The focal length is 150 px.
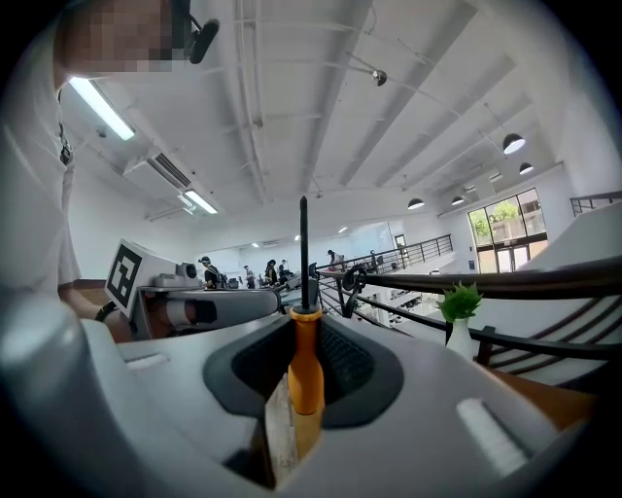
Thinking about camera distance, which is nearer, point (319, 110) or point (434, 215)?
point (319, 110)

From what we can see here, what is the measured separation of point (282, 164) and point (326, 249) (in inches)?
128.35

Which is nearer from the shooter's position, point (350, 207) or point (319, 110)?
point (319, 110)

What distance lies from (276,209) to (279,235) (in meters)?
0.87

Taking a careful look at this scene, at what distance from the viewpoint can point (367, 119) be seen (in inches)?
93.28

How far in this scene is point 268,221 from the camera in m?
4.68

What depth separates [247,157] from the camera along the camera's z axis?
2567 millimetres

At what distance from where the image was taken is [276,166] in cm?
335.8

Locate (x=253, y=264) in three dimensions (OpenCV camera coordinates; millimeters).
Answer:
(-2147, 746, 5628)

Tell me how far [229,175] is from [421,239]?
7.13m

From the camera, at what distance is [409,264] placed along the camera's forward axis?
5.31 meters

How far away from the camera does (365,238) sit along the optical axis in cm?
566.9

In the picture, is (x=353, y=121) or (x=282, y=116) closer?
(x=282, y=116)

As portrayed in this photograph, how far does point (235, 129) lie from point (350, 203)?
4.05m

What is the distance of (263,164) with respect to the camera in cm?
297.3

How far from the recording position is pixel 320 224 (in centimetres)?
482.2

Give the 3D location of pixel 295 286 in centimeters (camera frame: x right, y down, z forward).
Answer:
(-22.6, 81.1, 283.8)

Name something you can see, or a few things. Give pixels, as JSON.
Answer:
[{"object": "small white round vase", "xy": [455, 340]}, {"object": "orange-handled screwdriver", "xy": [305, 374]}]
